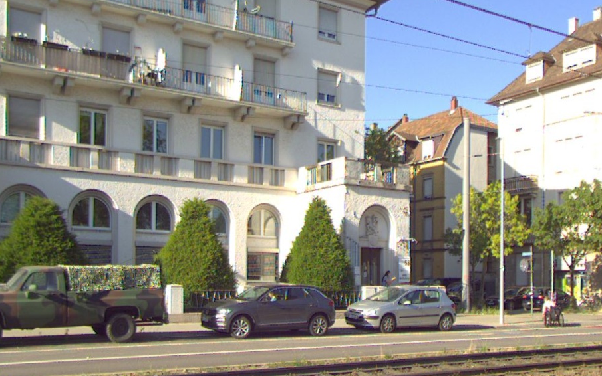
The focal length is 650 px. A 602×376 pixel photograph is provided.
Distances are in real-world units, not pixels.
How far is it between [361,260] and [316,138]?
698cm

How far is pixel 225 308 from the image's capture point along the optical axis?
1845 cm

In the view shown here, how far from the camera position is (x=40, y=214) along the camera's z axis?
21.3 m

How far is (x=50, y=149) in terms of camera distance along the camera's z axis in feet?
87.4

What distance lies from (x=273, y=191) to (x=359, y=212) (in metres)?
4.43

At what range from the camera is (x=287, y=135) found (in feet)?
108

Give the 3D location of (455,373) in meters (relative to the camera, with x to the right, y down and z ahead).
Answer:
(2.40, 2.77, 10.01)

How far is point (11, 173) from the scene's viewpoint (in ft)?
84.2

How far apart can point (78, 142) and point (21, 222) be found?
6923mm

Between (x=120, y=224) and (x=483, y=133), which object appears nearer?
(x=120, y=224)

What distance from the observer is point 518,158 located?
51.5 meters

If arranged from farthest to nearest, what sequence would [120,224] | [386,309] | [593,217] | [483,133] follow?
[483,133], [593,217], [120,224], [386,309]

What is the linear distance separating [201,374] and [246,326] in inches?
361

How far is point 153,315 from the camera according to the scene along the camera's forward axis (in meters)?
18.1

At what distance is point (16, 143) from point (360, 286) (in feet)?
48.6

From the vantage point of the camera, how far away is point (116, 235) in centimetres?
2763

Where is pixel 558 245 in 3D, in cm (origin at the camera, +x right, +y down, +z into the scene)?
(1564, 340, 4024)

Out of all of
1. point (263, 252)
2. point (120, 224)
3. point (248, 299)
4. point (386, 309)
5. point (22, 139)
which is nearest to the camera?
point (248, 299)

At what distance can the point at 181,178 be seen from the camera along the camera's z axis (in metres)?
29.6

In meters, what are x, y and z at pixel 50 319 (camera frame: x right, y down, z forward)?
(-6.31, 3.17, 16.03)

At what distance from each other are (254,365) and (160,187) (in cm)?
1994

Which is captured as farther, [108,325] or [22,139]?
[22,139]

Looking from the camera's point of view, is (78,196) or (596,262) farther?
(596,262)
